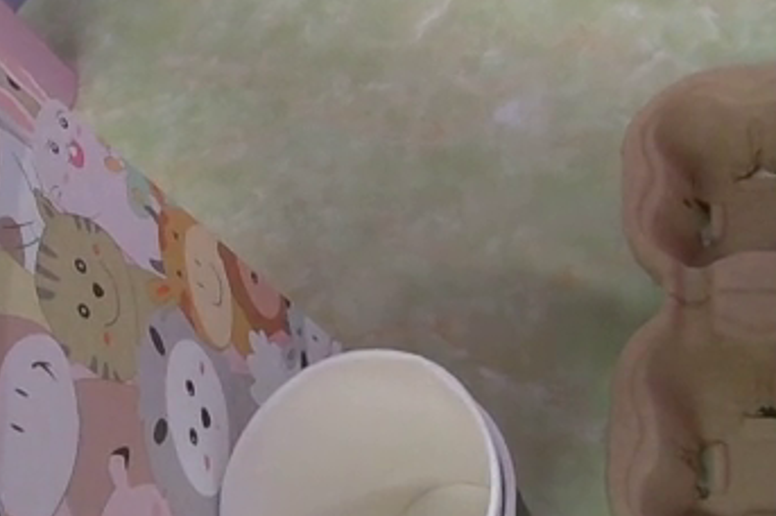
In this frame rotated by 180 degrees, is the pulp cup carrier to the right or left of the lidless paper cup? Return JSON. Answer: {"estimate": "left"}
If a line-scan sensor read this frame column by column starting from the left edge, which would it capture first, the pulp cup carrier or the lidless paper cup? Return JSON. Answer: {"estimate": "the lidless paper cup"}
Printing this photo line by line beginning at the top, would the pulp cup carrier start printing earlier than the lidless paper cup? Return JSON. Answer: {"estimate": "yes"}
